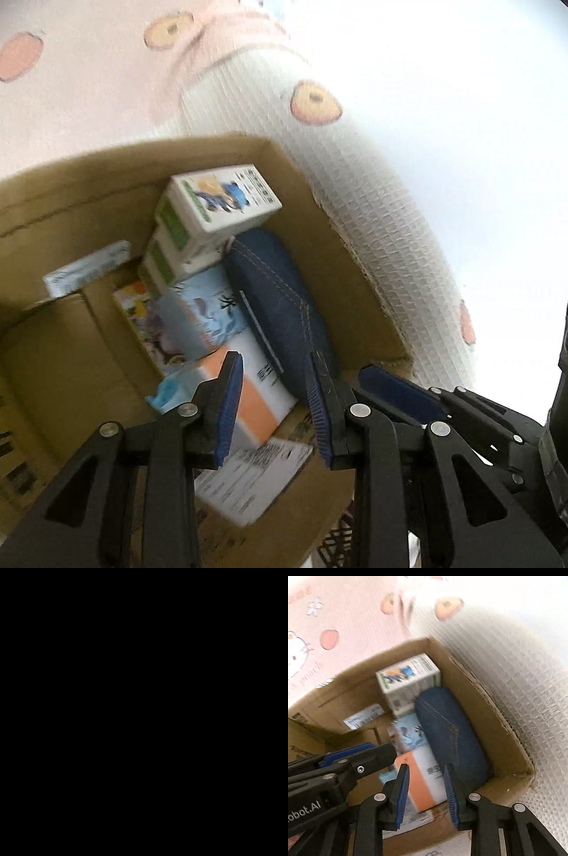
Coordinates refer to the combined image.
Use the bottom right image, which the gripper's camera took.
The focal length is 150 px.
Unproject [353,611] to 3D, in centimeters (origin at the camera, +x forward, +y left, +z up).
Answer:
(41.8, 27.0, 39.2)

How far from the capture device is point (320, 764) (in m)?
0.100

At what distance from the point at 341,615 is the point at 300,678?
289mm

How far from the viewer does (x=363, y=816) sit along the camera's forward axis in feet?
0.185

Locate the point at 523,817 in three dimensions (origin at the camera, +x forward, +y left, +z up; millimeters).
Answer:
(56, -51, -52)

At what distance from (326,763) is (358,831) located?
0.080 metres

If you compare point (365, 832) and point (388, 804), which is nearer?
point (365, 832)

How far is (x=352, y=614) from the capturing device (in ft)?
1.392

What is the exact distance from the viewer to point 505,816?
62 mm

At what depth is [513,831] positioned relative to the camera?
5.3 centimetres

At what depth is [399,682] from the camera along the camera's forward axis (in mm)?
233

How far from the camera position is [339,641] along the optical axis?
453 mm

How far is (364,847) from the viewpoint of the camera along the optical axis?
4.0 centimetres

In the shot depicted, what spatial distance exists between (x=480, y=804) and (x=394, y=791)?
0.169ft

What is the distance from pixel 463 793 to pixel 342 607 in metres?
0.633

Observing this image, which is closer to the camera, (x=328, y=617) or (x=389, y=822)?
(x=389, y=822)
